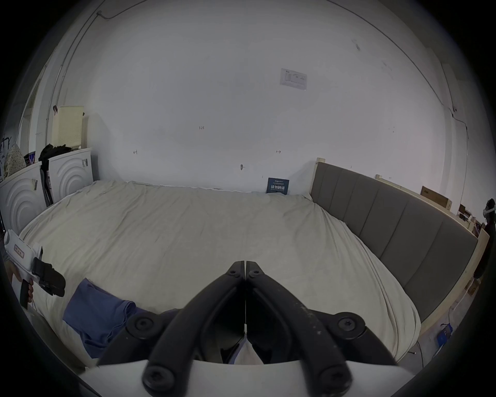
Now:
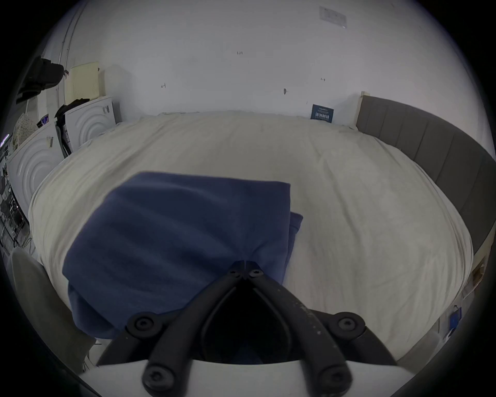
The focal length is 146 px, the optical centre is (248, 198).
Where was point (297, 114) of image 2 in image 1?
[253, 189]
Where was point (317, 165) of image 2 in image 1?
hidden
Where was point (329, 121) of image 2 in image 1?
[285, 192]
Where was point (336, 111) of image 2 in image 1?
[291, 181]
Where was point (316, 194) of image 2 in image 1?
hidden
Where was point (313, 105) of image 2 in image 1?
[268, 178]
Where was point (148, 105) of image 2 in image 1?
[122, 167]
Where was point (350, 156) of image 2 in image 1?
[272, 262]
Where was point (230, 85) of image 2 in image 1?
[192, 160]
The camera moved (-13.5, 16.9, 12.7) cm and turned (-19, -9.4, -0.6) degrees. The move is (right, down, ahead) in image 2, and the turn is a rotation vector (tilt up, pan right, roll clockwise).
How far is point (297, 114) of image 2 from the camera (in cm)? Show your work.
Match in image 1: (253, 189)
Lens distortion: too large to triangulate
Depth ~ 94.0 cm
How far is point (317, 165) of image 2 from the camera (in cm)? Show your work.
Match in image 1: hidden, so can't triangulate
Depth ~ 27.8 cm
